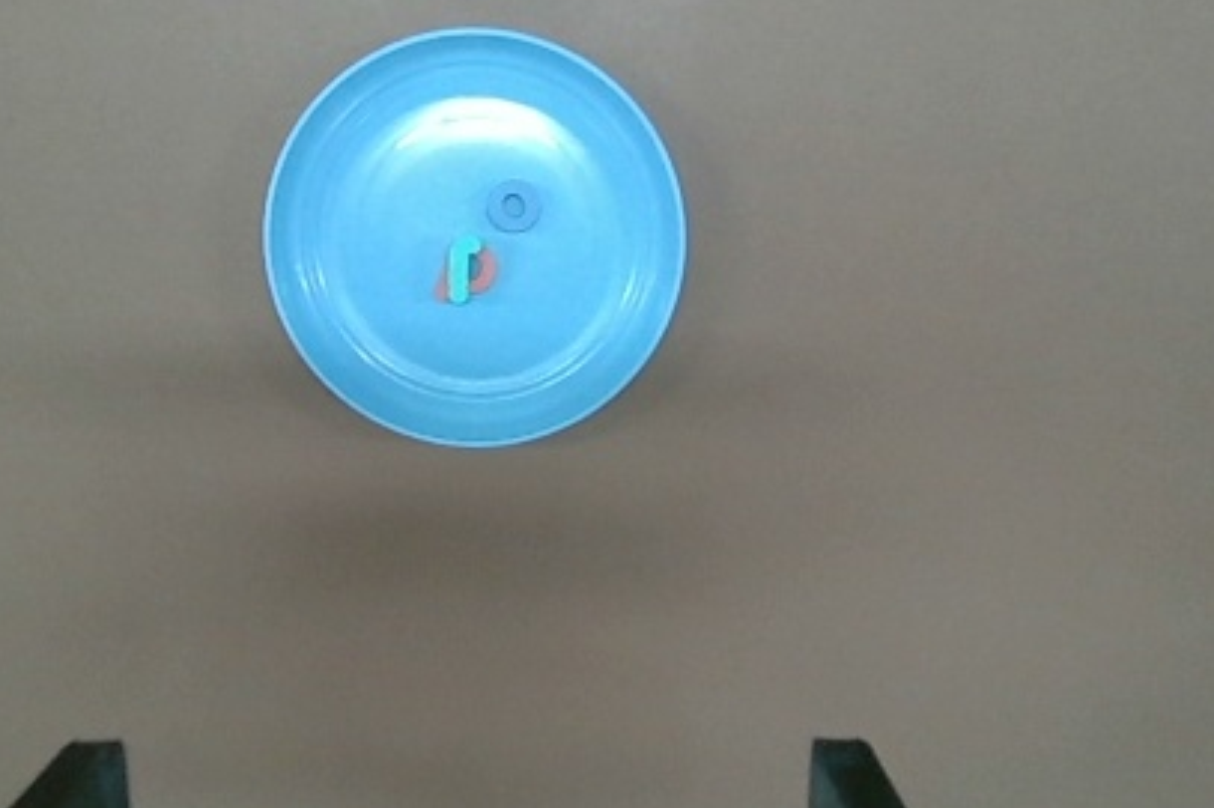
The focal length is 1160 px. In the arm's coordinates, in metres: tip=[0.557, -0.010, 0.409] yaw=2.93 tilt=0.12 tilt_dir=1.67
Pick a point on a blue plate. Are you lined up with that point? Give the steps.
Blue plate: at (472, 204)
Going straight down, the gripper lands at: (493, 286)
Error right in the picture ≈ -0.009 m
Error up in the picture ≈ 0.041 m
Picture right, in the arm's axes = (cos(yaw), sin(yaw)) = (cos(2.93), sin(2.93)) = (-0.978, 0.210)
Picture up, in the arm's axes = (-sin(yaw), cos(yaw)) = (-0.210, -0.978)
Move = error right × picture right + error up × picture up = -0.009 × (-0.978, 0.210) + 0.041 × (-0.210, -0.978) = (0.000, -0.042) m
New position = tip + move = (0.557, -0.010) + (0.000, -0.042) = (0.557, -0.052) m
Distance to move = √(0.000² + (-0.042)²) = 0.042 m
Lined up (within 0.02 m)? 0.042 ≥ 0.02, so no
